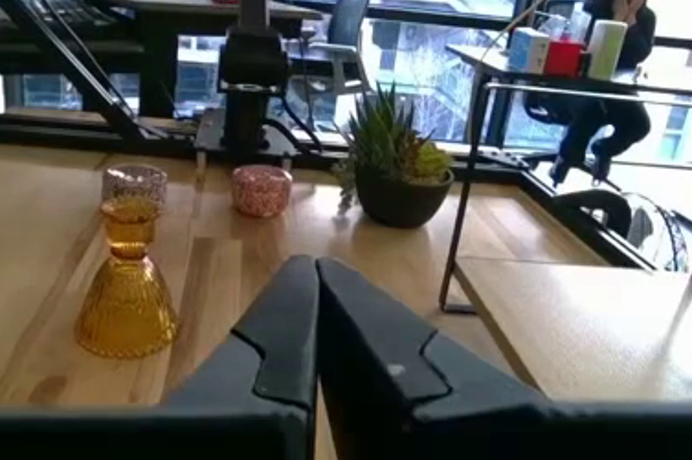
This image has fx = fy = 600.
wrist camera: gripper needs up or down to point at the amber candle stick holder near (127, 325)? Use a full sentence.
Answer: For the jaws to point directly at the amber candle stick holder near (127, 325), the camera frame direction is down.
Ignoring left-right and up-down, how far ahead of the fingers along the tool axis is the amber candle stick holder near (127, 325)? Use a full sentence.
Answer: Along where the gripper points, the separation between its tips and the amber candle stick holder near (127, 325) is 9.1 in.
Tell me the sideways distance I'd have to cover to line up with the amber candle stick holder near (127, 325). Use a full sentence.
Answer: The sideways correction needed to align the end effector with the amber candle stick holder near (127, 325) is 3.9 in to the left.
